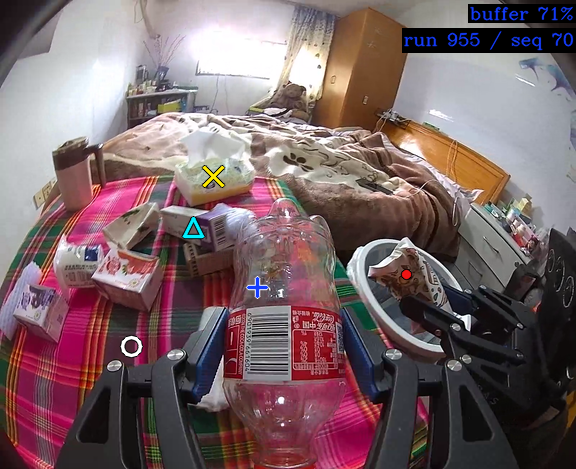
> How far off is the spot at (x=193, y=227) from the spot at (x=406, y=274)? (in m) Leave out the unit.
0.212
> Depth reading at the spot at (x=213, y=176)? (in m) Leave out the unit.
0.350
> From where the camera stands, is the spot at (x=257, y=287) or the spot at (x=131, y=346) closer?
spot at (x=257, y=287)
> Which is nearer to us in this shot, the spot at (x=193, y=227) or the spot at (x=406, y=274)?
spot at (x=406, y=274)
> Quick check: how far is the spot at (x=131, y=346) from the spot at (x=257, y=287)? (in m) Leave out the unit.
0.172
